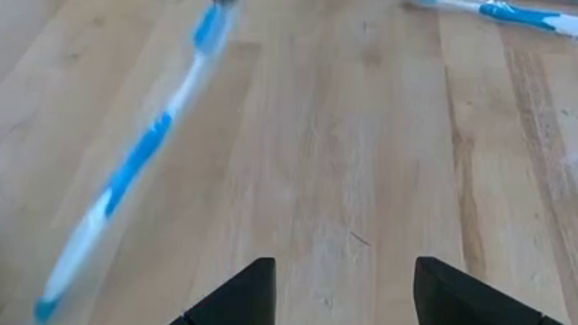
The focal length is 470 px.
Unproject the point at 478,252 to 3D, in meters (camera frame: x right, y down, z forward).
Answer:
(0.100, 0.048, 0.241)

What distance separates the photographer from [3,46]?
0.387 metres

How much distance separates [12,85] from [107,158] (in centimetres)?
11.8

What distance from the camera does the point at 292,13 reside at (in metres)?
0.401

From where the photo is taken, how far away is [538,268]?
23.3 centimetres

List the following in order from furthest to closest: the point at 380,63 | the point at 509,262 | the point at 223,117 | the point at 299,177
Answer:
the point at 380,63
the point at 223,117
the point at 299,177
the point at 509,262

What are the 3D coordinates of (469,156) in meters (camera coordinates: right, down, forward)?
(0.112, -0.004, 0.287)

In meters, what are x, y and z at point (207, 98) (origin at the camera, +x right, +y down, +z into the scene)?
(-0.057, -0.045, 0.334)

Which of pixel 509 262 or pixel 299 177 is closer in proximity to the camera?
pixel 509 262

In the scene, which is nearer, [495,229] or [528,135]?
[495,229]

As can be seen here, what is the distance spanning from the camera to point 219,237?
0.256 metres

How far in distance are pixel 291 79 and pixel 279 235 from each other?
0.134 meters

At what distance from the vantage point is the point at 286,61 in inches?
14.13

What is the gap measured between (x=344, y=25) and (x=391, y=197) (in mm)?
178

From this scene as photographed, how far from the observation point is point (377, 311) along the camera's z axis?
0.223 m

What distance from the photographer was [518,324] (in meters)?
0.069

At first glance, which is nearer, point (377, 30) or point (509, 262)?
point (509, 262)

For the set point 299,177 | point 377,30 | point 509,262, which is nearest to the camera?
point 509,262

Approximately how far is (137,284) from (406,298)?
0.137 metres

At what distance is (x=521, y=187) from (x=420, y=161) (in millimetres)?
60

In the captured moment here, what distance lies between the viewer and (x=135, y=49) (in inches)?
14.85

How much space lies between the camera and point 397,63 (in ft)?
1.150

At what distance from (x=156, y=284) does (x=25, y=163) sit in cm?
13.3
